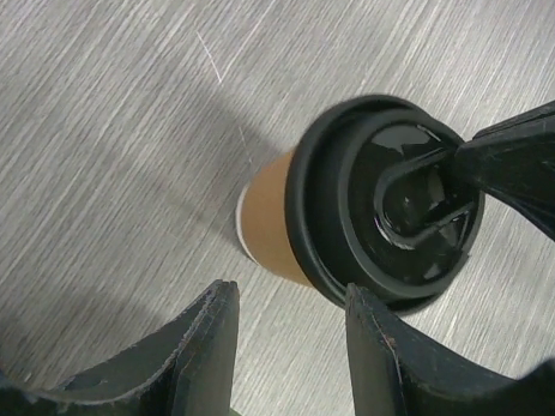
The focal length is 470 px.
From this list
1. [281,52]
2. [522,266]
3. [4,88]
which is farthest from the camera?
[522,266]

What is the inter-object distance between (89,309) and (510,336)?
0.295 metres

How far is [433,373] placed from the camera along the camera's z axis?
0.073 meters

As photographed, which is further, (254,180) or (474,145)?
(254,180)

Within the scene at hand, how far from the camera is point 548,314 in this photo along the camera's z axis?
1.186 ft

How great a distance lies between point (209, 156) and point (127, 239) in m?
0.059

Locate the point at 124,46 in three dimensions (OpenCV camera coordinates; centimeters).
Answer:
(-7.4, -7.8, 23.6)

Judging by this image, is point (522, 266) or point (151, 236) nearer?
point (151, 236)

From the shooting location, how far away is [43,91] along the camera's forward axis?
221 millimetres

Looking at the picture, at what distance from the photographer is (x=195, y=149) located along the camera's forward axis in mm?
249

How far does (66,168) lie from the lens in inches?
8.81

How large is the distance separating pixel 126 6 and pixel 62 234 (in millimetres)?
114

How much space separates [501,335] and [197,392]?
0.318 m

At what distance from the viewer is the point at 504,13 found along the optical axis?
13.62 inches

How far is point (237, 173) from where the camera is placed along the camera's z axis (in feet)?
0.847

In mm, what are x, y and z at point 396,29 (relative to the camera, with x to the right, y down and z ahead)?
(77, -115, 305)

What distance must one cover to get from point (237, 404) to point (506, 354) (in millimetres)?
213

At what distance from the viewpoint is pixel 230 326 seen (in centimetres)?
12.9

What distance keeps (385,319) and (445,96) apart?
25.5 cm

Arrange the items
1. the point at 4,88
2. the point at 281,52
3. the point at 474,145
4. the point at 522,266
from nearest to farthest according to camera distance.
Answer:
the point at 474,145 → the point at 4,88 → the point at 281,52 → the point at 522,266

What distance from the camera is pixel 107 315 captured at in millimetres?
229

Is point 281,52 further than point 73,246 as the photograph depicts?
Yes

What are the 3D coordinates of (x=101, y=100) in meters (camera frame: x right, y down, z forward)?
(-0.084, -0.051, 0.231)
